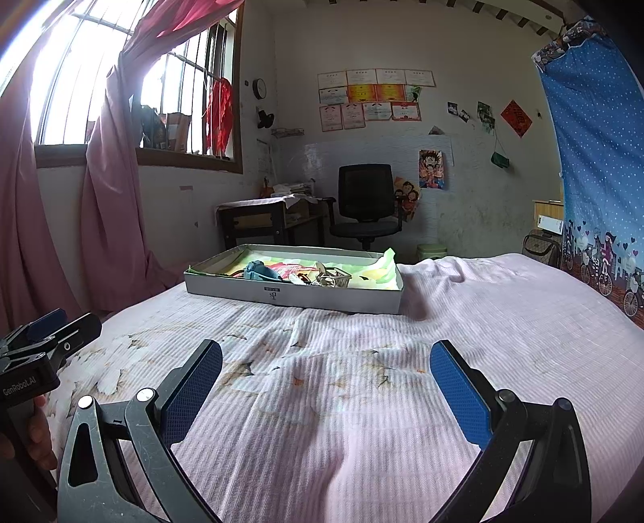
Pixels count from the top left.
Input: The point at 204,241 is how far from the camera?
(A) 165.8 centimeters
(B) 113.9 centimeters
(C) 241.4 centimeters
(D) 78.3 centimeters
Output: B
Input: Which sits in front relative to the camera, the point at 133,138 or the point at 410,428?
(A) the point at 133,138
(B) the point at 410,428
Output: B
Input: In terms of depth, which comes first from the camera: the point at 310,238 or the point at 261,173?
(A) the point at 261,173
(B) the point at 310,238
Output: A
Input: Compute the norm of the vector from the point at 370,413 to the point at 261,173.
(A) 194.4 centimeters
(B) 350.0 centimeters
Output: A
